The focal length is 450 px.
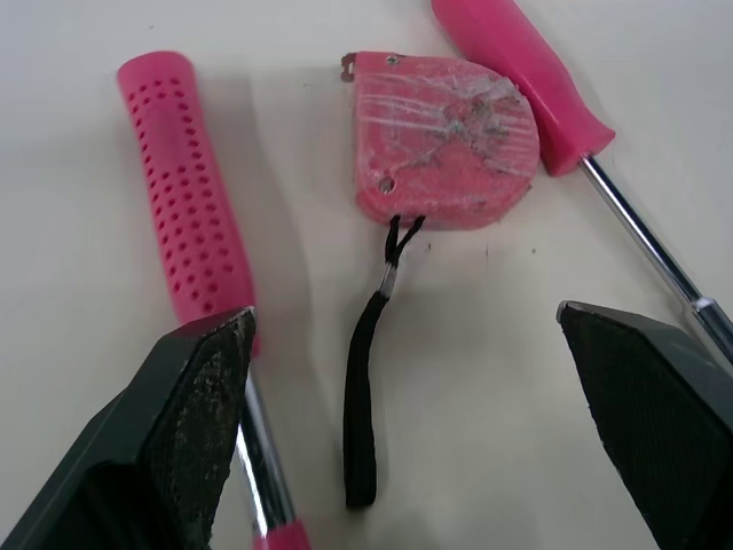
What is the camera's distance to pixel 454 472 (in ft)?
0.344

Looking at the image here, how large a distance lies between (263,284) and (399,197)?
44mm

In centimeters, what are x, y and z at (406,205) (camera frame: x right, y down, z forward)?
(0.9, -2.0, 12.2)

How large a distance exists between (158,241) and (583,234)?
0.123 metres

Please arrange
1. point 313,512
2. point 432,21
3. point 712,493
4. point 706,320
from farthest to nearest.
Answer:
point 432,21
point 706,320
point 313,512
point 712,493

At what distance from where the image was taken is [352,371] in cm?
11.2

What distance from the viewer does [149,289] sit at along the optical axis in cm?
11.8

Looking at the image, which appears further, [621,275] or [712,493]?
[621,275]

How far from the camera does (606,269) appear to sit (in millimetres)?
133

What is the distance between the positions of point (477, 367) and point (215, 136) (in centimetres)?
10.2

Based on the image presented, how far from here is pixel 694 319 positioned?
0.416ft

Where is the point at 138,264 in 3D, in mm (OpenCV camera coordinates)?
(-63, -4, 120)

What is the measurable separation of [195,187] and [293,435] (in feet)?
0.224

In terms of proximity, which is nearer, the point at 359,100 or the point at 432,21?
the point at 359,100

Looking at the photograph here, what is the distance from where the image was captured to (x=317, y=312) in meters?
0.119

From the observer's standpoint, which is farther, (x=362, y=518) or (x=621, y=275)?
(x=621, y=275)

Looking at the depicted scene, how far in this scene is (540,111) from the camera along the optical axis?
14.1cm

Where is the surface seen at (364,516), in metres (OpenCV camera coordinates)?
(-0.002, 0.054, 0.101)

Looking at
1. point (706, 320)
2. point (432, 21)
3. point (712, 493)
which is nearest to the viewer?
point (712, 493)

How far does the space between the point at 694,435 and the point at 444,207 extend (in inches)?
3.09

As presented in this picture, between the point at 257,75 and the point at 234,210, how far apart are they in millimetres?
51

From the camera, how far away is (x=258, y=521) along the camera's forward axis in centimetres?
9.4

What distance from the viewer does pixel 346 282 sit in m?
0.123
